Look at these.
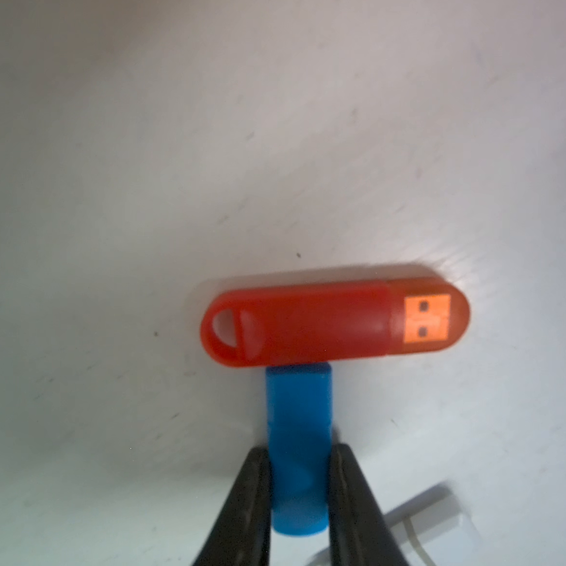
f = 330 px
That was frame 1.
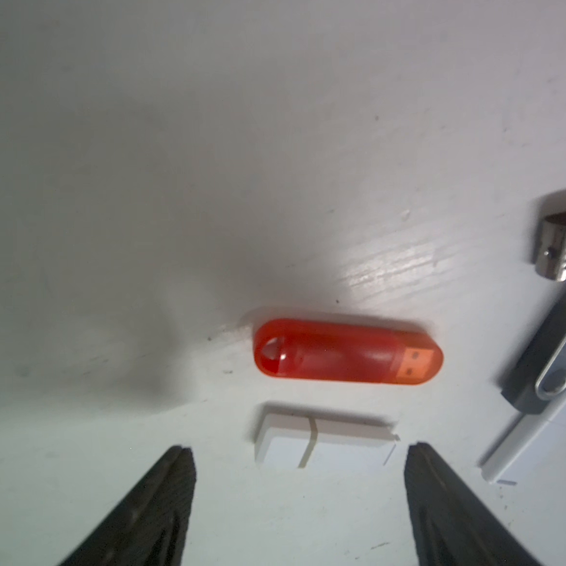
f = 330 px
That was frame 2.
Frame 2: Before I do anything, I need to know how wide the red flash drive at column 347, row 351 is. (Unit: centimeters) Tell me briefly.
The red flash drive at column 347, row 351 measures 1.8cm across.
